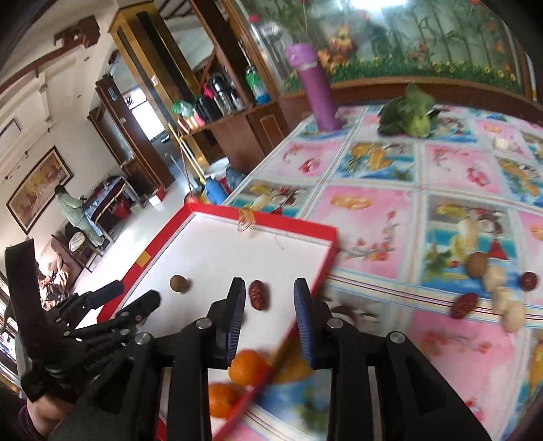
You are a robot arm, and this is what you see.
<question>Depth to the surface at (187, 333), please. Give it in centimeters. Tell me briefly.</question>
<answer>Somewhere near 6.9 centimetres.</answer>
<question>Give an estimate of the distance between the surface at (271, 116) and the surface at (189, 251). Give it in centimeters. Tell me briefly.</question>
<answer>Around 132.7 centimetres.</answer>
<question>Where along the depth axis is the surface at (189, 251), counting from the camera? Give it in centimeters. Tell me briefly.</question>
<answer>29.1 centimetres, roughly.</answer>
